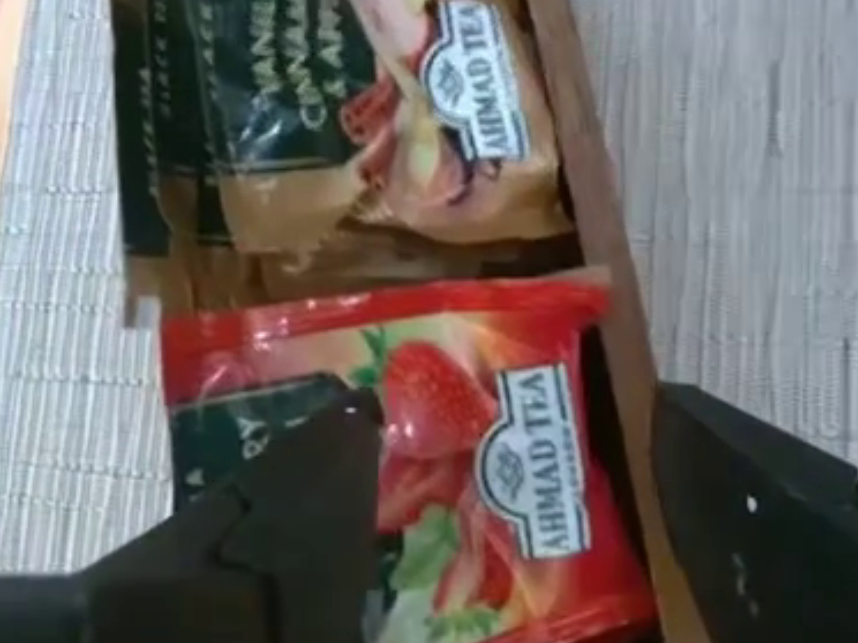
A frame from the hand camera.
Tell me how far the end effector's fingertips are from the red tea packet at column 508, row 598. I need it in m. 0.031
